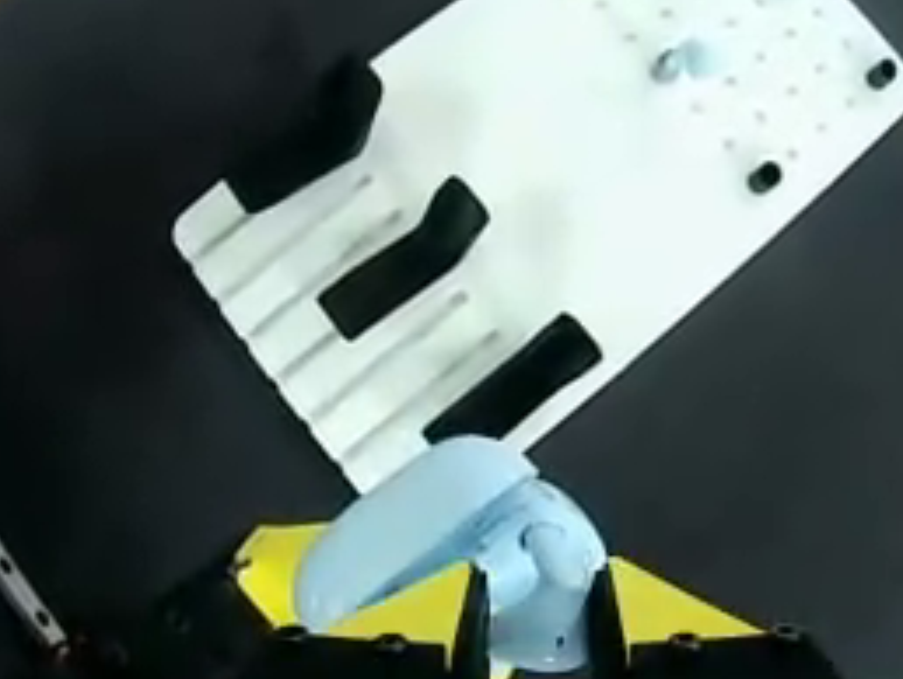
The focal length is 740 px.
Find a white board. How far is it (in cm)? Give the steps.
Location: (614, 176)
Edges: (430, 21), (671, 326)
Span in pixels = sqrt((671 - 430)^2 + (326 - 21)^2) = 389 px
Actual span ≈ 15.8 cm
Distance from the camera = focal length * actual span / span in pixels = 740 * 15.8 / 389 = 30.1 cm
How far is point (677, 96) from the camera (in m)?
0.293
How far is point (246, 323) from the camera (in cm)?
26.8
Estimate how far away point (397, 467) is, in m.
0.269
